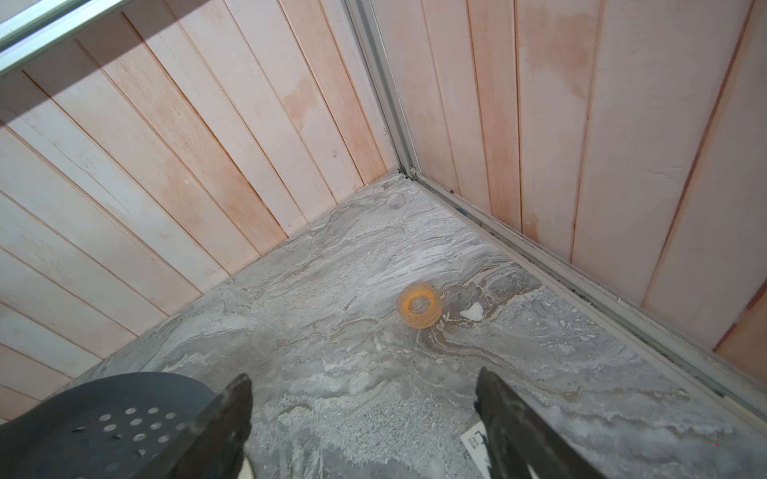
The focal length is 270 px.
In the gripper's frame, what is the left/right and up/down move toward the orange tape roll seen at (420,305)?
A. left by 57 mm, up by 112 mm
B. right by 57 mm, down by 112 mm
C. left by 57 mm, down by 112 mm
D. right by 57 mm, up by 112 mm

B. right by 57 mm, down by 112 mm

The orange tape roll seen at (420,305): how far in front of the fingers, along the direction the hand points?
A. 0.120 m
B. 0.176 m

B. 0.176 m

